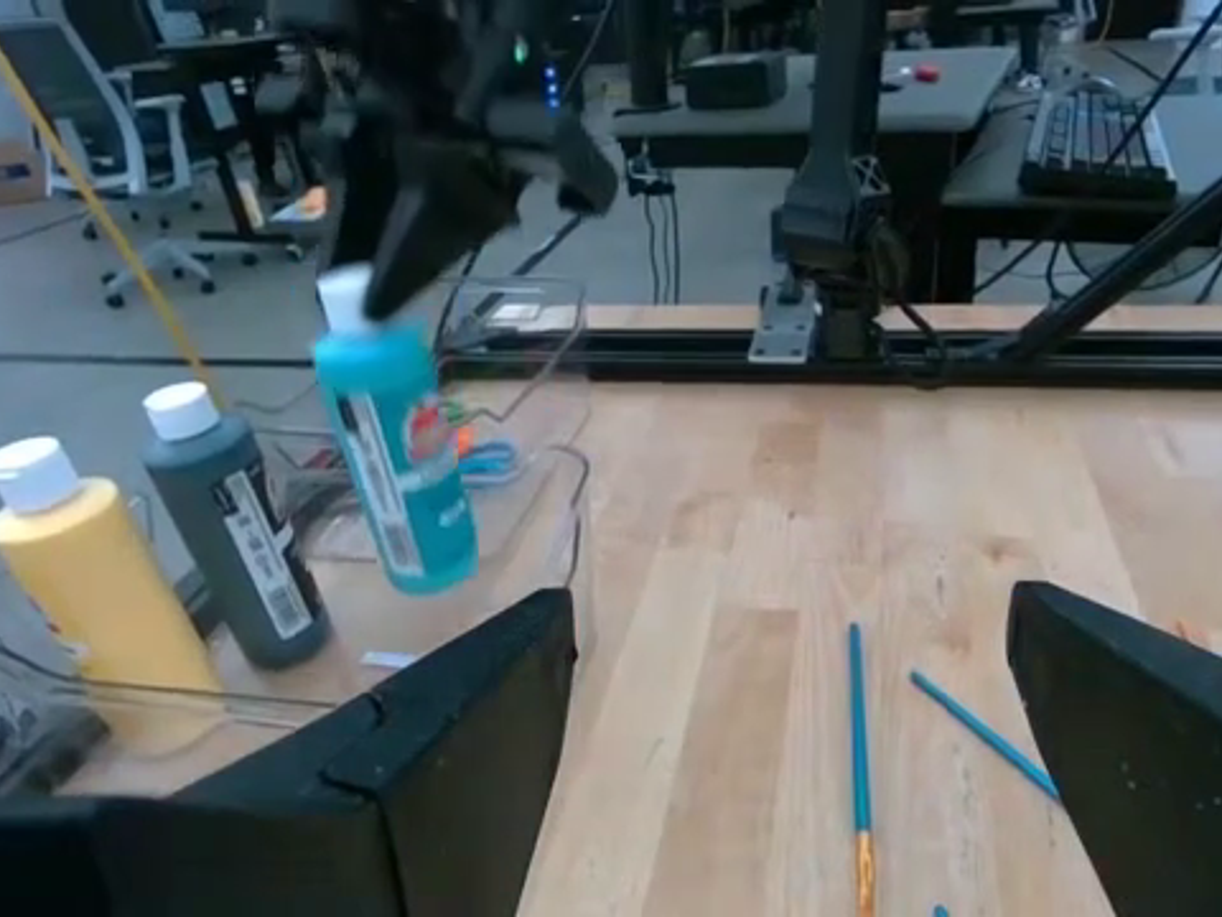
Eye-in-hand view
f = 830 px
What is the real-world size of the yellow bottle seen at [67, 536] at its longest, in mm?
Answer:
129 millimeters
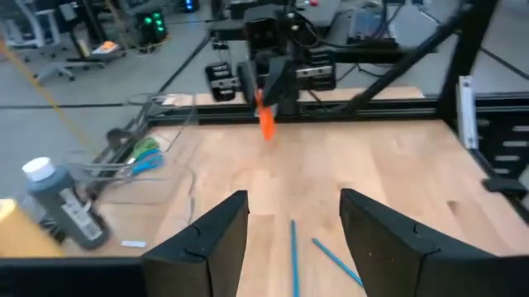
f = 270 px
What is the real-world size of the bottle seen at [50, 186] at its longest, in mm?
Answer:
163 millimeters
